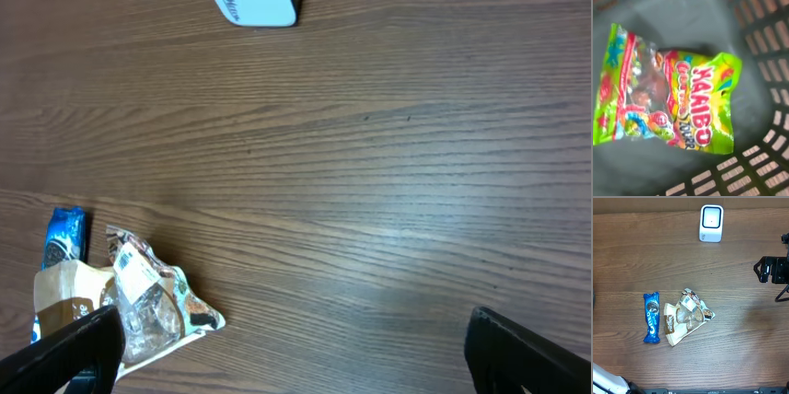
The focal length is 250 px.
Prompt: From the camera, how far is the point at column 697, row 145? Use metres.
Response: 0.301

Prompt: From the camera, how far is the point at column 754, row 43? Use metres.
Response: 0.286

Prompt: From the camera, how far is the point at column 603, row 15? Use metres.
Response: 0.289

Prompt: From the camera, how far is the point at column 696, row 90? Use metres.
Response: 0.287

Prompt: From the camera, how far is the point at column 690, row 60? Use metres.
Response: 0.282

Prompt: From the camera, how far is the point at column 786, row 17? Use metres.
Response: 0.210

